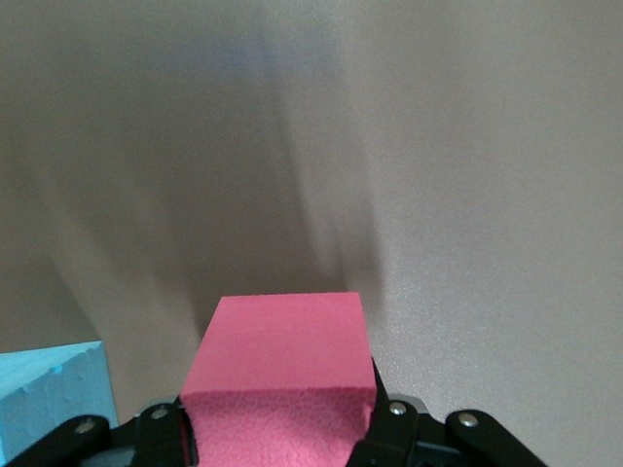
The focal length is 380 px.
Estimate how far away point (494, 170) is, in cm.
17.6
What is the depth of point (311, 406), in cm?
11.3
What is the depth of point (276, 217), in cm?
18.1
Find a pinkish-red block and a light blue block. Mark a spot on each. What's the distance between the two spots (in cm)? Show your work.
Pinkish-red block: pixel (279, 389), depth ≈ 11.2 cm
Light blue block: pixel (53, 384), depth ≈ 15.5 cm
Gap across the image ≈ 10.0 cm
Depth gap = 15.5 - 11.2 = 4.3 cm
Straight-line distance = √(gap across the image² + depth gap²) = √(10.0² + 4.3²) = 10.9 cm
